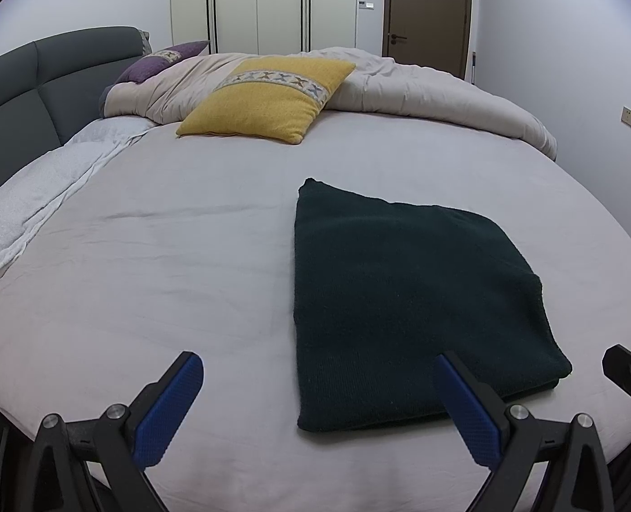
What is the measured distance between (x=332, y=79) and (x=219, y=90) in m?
0.322

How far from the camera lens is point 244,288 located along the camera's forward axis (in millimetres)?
268

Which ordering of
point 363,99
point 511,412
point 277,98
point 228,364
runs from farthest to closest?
1. point 363,99
2. point 277,98
3. point 228,364
4. point 511,412

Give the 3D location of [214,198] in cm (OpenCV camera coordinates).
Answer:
(-15.7, -9.1, 40.9)

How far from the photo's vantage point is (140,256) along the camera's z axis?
12.17 inches

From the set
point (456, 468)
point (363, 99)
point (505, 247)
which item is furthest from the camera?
point (363, 99)

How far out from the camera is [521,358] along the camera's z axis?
166mm

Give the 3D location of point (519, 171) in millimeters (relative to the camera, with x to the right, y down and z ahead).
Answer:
(501, -216, 526)

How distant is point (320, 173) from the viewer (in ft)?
1.537

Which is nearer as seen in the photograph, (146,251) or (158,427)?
(158,427)

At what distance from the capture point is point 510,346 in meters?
0.175

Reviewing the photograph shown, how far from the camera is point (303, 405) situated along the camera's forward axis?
16.2 centimetres

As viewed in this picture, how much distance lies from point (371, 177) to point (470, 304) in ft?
1.013

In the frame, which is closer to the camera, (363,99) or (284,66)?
(284,66)

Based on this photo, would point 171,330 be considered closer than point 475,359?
No

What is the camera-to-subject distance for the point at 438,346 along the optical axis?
18.1 centimetres

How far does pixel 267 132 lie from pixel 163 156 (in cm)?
26.9

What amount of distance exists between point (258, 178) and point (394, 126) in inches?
18.30

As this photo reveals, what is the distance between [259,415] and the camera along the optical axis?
0.173 metres

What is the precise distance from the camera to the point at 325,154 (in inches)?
21.07

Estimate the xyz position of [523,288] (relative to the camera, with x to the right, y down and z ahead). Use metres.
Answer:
(0.196, 0.028, 0.207)

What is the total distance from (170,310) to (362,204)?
24.5 cm

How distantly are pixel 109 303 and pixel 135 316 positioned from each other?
0.168 ft
